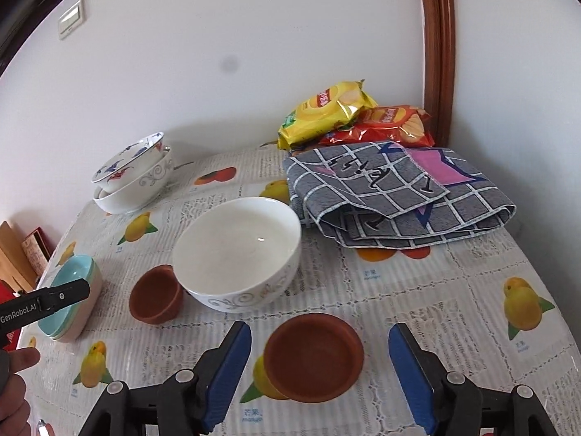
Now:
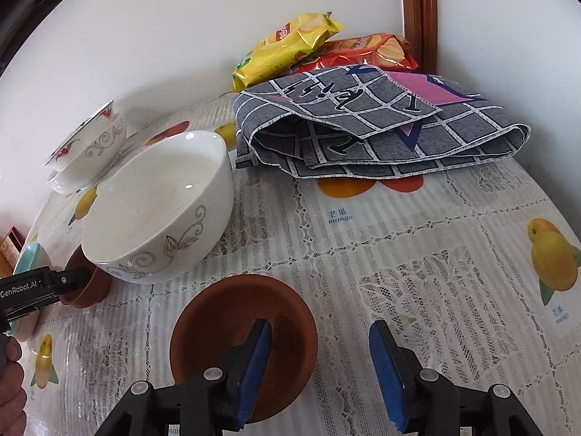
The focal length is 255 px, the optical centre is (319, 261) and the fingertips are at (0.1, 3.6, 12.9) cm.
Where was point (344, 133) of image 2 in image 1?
[377, 213]
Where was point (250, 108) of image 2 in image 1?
[310, 186]
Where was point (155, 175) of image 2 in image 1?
[233, 227]
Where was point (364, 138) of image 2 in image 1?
[391, 217]
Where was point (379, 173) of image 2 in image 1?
[400, 245]
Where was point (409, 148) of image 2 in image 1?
[422, 225]
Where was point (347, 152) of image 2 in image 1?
[379, 228]
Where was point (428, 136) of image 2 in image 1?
[437, 214]
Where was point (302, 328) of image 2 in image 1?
[353, 349]
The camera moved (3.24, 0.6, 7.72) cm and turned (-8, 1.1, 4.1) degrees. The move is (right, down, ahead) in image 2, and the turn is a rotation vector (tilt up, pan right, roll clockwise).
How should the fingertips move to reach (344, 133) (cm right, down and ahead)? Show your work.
Match in image 1: (377, 213)
Lens distortion: too large to triangulate
Depth by eye ≈ 19.2 cm
Right of the camera ≈ 2.0 cm
Down from the camera ≈ -10.6 cm
From the fingertips = (right, down, depth) − fingertips = (2.0, -10.6, 19.2) − (0.1, 3.6, 12.9) = (1.9, -14.2, 6.3) cm
Would closing now pinch that exact spot? no
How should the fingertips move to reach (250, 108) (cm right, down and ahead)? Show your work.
Match in image 1: (310, 186)
Lens distortion: too large to triangulate
Depth by eye ≈ 16.8 cm
Right of the camera ≈ -5.4 cm
Down from the camera ≈ -11.9 cm
From the fingertips = (right, down, depth) − fingertips = (-5.4, -11.9, 16.8) − (0.1, 3.6, 12.9) = (-5.5, -15.5, 3.9) cm
Would closing now pinch that exact spot? no
